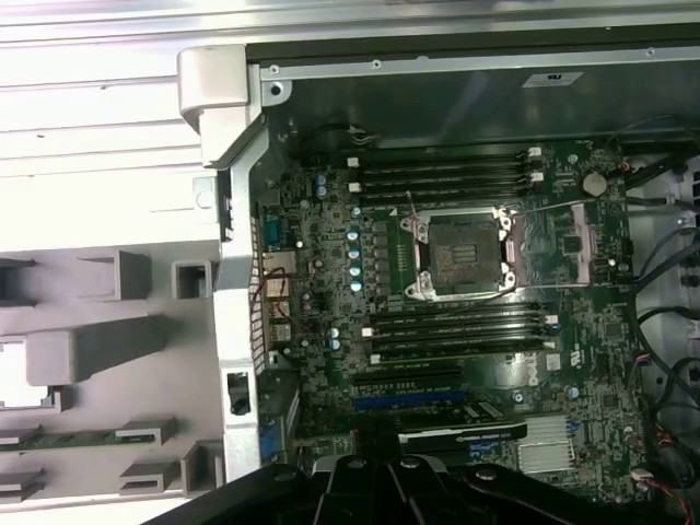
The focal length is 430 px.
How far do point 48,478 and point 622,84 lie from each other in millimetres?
513

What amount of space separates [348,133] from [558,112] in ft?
0.494

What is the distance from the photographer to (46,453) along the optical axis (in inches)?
14.05

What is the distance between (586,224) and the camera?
354 millimetres

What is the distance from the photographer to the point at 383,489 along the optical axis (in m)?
0.115

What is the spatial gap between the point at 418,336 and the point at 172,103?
0.962 feet

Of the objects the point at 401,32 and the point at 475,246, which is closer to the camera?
the point at 475,246

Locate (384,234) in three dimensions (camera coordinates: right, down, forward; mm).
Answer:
(28, -27, 355)

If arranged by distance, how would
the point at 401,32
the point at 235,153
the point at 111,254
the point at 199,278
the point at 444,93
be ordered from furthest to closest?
the point at 401,32 > the point at 199,278 > the point at 111,254 > the point at 444,93 > the point at 235,153

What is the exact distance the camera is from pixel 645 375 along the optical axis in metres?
0.369

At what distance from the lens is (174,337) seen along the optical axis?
36.5 cm

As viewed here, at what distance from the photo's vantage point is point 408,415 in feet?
1.031

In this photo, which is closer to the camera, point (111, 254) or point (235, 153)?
point (235, 153)

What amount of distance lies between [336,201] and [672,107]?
0.833 feet

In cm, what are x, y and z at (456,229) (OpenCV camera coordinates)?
(8.8, -3.2, 35.8)

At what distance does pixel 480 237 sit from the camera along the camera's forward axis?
0.358 metres

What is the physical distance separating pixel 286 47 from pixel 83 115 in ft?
0.867

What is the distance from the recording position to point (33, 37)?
37.8cm

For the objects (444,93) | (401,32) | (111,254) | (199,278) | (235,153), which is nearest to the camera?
(235,153)

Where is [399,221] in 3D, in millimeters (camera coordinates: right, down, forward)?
(41, -38, 359)

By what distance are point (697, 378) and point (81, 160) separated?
56.9 cm

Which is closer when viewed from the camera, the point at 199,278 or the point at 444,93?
the point at 444,93

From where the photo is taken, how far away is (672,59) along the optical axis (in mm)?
217
